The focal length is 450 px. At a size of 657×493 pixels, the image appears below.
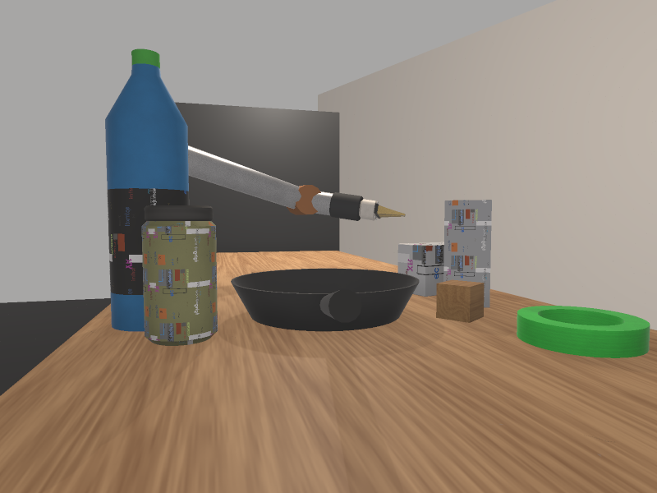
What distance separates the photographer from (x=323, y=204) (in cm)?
100.8

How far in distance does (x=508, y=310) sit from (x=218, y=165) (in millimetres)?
566

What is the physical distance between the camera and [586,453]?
0.23m

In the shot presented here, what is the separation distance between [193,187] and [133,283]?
1.17 meters

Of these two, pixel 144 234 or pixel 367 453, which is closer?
pixel 367 453

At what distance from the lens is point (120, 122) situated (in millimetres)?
473

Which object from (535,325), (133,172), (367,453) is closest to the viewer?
(367,453)

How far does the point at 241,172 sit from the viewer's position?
88.4 centimetres

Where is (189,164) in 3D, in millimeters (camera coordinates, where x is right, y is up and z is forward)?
(-251, 147, 804)

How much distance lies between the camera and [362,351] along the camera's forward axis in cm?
41.2

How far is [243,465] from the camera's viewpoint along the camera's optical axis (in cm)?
22.1

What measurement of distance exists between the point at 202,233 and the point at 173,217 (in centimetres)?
3.1

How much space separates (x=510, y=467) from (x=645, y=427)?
4.12 inches

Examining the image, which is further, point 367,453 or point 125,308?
point 125,308

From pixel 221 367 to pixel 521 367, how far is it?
9.70 inches

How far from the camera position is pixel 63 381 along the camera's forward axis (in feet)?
1.10

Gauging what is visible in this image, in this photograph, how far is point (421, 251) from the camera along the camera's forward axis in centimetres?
70.3

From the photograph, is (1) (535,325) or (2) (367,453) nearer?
(2) (367,453)

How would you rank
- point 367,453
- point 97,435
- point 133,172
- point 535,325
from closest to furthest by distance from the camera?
point 367,453 → point 97,435 → point 535,325 → point 133,172

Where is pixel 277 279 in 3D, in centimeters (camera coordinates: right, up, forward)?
(-7.6, -4.9, 66.1)

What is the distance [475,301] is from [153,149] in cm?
40.7

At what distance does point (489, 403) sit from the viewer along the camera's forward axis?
0.29 metres

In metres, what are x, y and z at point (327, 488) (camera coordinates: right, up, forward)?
(-0.001, -0.110, 0.202)
